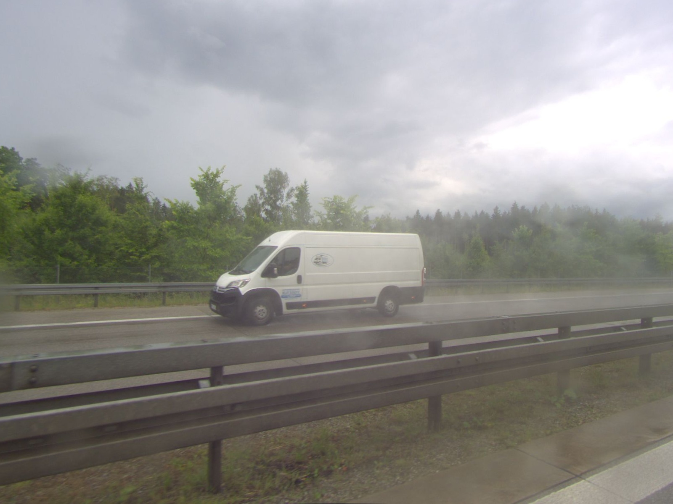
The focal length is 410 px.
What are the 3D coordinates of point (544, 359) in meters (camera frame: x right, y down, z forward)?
(2.16, 1.08, 4.28)

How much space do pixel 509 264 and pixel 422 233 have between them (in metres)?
19.2

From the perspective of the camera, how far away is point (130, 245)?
16624 mm

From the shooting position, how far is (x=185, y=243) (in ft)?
57.6

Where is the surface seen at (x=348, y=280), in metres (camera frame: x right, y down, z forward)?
(0.35, 0.79, 11.67)

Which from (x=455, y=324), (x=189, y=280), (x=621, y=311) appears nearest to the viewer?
(x=455, y=324)

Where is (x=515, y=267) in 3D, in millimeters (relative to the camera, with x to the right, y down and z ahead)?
(12557, 1054, 28904)

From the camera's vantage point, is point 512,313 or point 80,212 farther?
point 80,212

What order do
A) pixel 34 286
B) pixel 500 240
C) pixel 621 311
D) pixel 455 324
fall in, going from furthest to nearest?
1. pixel 500 240
2. pixel 34 286
3. pixel 621 311
4. pixel 455 324

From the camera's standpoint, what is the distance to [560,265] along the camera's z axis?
1257 inches

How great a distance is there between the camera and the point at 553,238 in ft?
99.6

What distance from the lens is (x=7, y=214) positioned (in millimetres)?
14857

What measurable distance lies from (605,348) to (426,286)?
8.43 metres

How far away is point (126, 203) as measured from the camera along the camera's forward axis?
17.1m

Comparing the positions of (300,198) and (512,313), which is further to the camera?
(300,198)

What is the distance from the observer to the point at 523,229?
97.2 ft

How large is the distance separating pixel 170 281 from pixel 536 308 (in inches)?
499

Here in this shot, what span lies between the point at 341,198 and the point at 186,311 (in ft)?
37.1

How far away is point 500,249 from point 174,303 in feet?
72.5

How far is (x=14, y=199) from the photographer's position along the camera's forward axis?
47.8ft

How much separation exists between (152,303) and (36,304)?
3.33 metres

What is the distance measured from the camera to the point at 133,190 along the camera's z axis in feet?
56.8

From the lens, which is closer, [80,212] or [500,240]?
[80,212]
